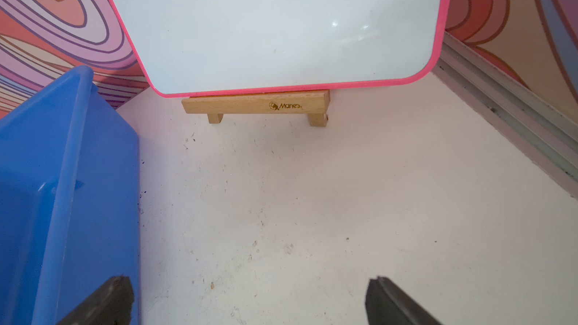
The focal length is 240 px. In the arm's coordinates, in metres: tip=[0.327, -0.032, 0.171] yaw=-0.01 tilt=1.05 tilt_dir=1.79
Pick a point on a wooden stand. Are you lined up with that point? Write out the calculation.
Wooden stand: pixel (310, 103)
Spot straight below the gripper: (322, 303)
Offset right in the image ~ 0.020 m (measured parallel to the ground, though from here the point appears left of the landing spot)
Offset up in the image ~ 0.168 m
Image right, in the arm's axes = (cos(yaw), sin(yaw)) = (cos(-0.01), sin(-0.01)) = (1.000, -0.010)
Image up, in the arm's axes = (-sin(yaw), cos(yaw)) = (0.010, 1.000)
Move = offset right * image right + offset up * image up = 0.020 * (1.000, -0.010) + 0.168 * (0.010, 1.000) = (0.022, 0.168) m
Target = tip + move = (0.327, -0.032) + (0.022, 0.168) = (0.349, 0.136) m
Distance to move = sqrt(0.022**2 + 0.168**2) = 0.169 m
Lined up (within 0.02 m)? 0.169 >= 0.02, so no
